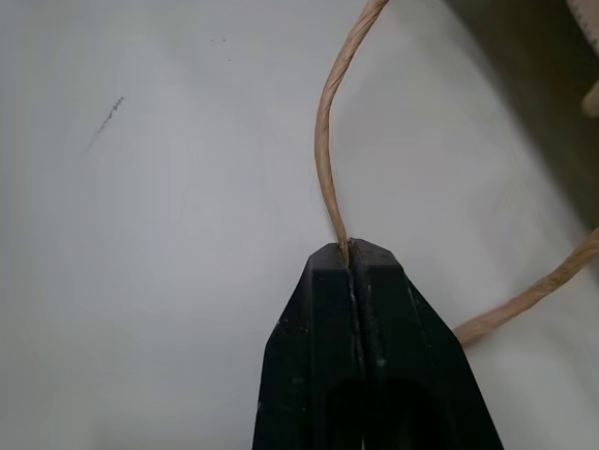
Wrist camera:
**How far is pixel (402, 333) from where the picture was taken? Use a full sentence.**
The depth at pixel (402, 333) is 64 millimeters.

**Pixel (336, 241) vs pixel (373, 364): how much deeper into the scene is the first? Use a full sentence.**
Along the optical axis, pixel (336, 241) lies beyond pixel (373, 364) by 51 millimeters.

**Tell me the distance between the camera and pixel (278, 209). Use a full sentence.**
The photo places pixel (278, 209) at a depth of 116 millimeters.

